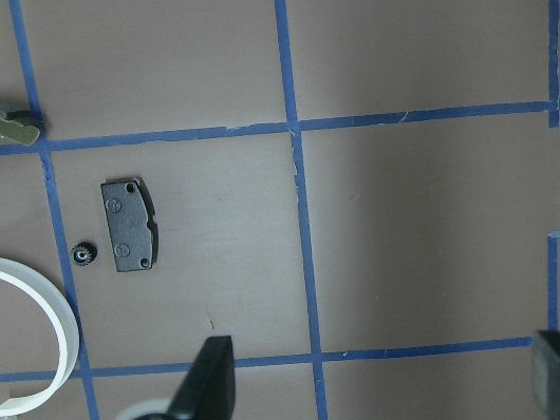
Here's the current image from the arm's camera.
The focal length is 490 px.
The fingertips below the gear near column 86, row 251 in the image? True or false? True
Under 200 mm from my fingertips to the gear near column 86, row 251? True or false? False
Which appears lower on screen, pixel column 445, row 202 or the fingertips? The fingertips
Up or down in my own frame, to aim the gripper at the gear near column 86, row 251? Down
